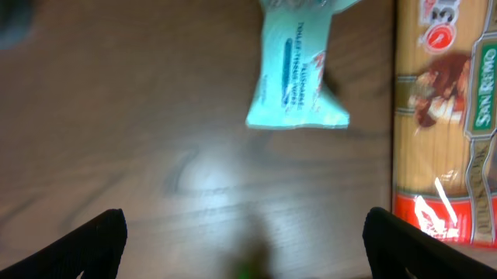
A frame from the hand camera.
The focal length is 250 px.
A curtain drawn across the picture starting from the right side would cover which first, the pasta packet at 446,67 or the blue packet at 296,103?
the pasta packet
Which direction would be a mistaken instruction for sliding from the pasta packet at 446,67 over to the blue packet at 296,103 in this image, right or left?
right
